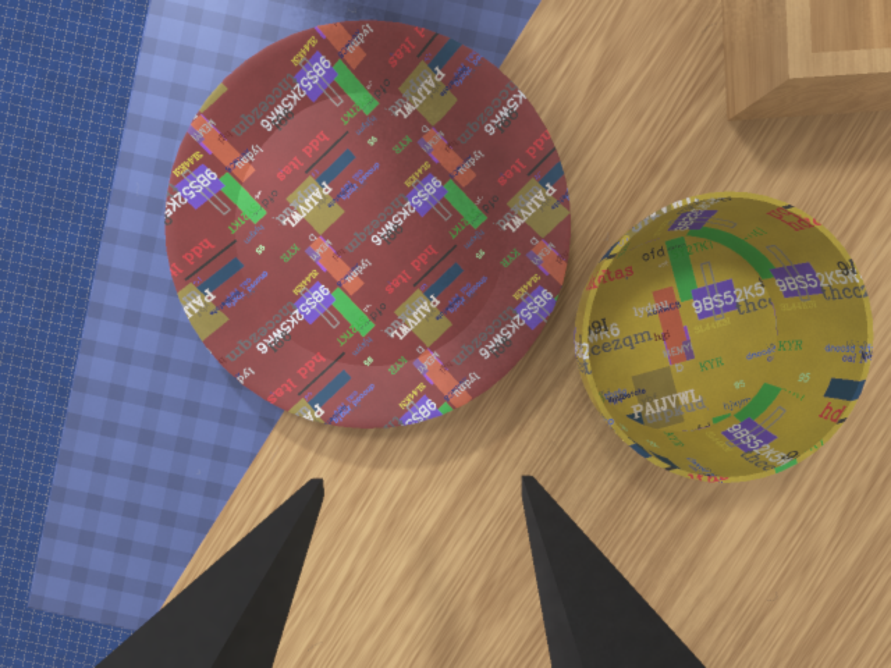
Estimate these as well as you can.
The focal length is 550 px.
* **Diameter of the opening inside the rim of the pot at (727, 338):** 0.098 meters
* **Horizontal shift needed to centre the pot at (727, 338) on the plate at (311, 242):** 0.137 meters
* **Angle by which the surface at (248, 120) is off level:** 21 degrees
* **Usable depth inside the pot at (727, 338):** 0.040 meters
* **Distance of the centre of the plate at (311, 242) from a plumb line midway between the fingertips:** 0.088 meters
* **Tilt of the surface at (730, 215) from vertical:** 10 degrees
